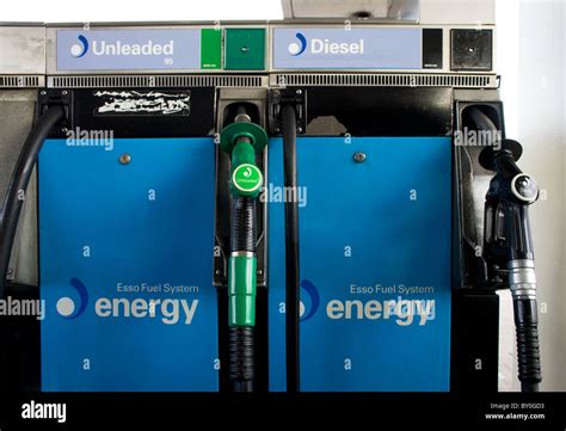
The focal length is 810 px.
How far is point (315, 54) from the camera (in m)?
1.761
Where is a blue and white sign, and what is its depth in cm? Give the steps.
Position in the image: (346, 48)
Endpoints: (274, 48), (420, 48)
Size in pixels = 420 - 274 = 146 px
Real size: about 32.0 cm
Distance = focal length * real size / size in pixels = 810 * 32.0 / 146 = 177.5 cm
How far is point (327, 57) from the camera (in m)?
1.761
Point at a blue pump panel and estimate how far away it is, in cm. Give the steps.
Position in the image: (365, 264)
Endpoints: (363, 391), (365, 137)
Size in pixels = sqrt((365 - 363)^2 + (391 - 137)^2) = 254 px
Real size: about 53.9 cm
Distance = focal length * real size / size in pixels = 810 * 53.9 / 254 = 171.9 cm
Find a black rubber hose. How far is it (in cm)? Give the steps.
Position in the image: (291, 253)
Endpoints: (289, 105), (294, 392)
Size in pixels = sqrt((294 - 289)^2 + (392 - 105)^2) = 287 px
Real size: about 53.1 cm
Distance = focal length * real size / size in pixels = 810 * 53.1 / 287 = 149.9 cm
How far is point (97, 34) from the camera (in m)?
1.774
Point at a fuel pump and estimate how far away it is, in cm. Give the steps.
Position in the image: (242, 242)
Endpoints: (240, 391), (242, 106)
Size in pixels = sqrt((242 - 240)^2 + (391 - 106)^2) = 285 px
Real size: about 53.1 cm
Distance = focal length * real size / size in pixels = 810 * 53.1 / 285 = 150.9 cm
